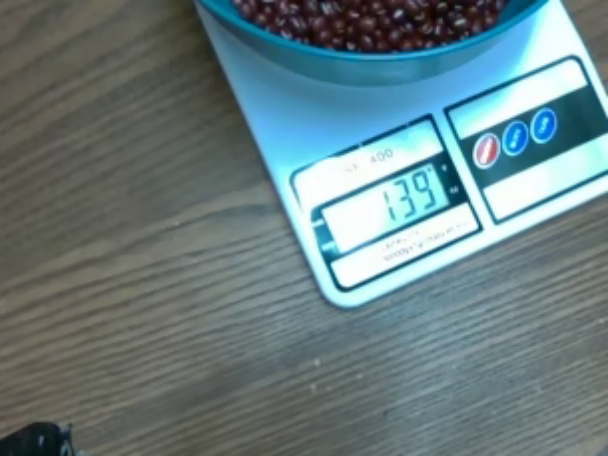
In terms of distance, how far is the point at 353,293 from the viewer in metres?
0.273

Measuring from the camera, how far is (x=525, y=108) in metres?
0.277

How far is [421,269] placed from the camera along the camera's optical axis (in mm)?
273

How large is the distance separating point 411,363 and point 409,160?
89 mm

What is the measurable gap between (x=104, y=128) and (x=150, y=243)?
59 millimetres

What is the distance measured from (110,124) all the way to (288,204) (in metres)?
0.095

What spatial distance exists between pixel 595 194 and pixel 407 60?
12.5 centimetres

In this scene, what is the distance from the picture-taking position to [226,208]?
299 millimetres

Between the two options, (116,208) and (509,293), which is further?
(116,208)

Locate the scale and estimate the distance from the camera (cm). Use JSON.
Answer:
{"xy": [537, 190], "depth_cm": 27.5}

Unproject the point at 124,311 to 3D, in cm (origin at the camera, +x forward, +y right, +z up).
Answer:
(29.3, -7.6, -3.6)

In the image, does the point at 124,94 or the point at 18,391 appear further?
the point at 124,94

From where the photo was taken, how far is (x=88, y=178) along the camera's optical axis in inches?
12.06

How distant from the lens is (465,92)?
27.8cm

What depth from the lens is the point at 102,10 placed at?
0.322m

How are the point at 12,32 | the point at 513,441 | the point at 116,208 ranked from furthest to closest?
the point at 12,32
the point at 116,208
the point at 513,441

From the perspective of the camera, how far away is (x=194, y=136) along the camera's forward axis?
1.006ft

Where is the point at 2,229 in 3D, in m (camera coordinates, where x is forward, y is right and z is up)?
(0.304, -0.131, -0.001)
